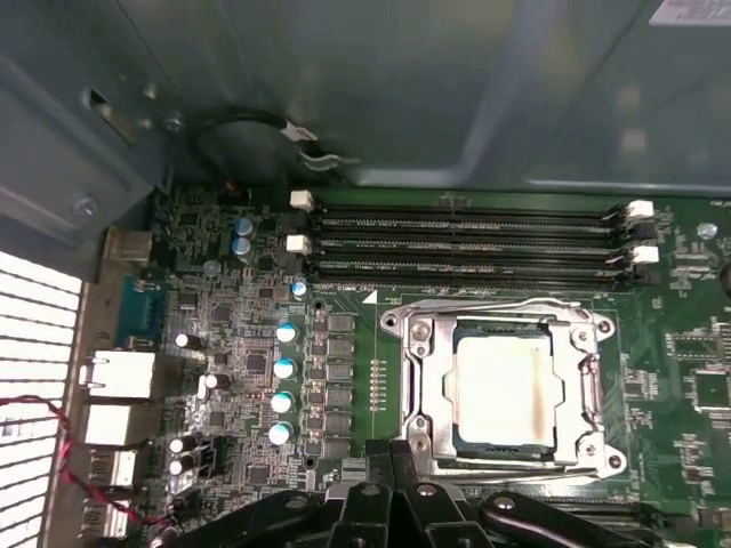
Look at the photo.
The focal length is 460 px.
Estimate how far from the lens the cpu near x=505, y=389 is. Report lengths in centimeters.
around 18.6 cm
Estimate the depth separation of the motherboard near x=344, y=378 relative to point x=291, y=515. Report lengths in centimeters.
around 8.8 cm
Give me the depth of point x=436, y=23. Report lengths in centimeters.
around 11.9 cm
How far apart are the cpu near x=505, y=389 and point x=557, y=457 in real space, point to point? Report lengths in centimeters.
around 3.3 cm
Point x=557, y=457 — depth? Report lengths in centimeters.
around 18.1 cm
